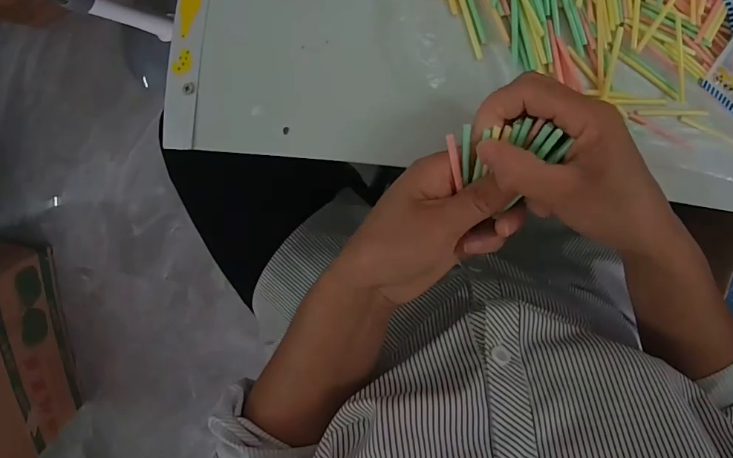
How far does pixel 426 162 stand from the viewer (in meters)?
0.228

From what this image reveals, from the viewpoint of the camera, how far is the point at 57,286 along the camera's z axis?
1.096 meters

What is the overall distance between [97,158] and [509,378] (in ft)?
3.629

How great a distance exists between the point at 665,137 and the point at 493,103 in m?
0.145

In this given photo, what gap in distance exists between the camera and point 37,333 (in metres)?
0.963

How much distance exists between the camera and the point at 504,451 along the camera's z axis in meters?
0.212

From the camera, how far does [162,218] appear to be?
1.048 metres

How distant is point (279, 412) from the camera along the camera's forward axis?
0.275m

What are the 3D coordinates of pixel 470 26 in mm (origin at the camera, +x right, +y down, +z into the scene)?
(59, -124, 252)

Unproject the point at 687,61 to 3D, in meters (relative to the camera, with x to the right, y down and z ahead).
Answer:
(0.216, -0.118, 0.240)

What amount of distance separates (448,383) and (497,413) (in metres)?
0.033

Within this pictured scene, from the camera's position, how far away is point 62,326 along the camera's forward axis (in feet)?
3.720

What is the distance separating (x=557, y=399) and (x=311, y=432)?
152mm

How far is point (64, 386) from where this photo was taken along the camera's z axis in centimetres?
108.2

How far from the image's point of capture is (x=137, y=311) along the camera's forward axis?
1102mm

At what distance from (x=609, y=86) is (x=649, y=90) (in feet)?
0.116

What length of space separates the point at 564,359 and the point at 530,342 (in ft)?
0.079

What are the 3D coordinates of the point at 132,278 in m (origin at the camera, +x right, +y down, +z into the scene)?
(-0.621, 0.128, 1.083)
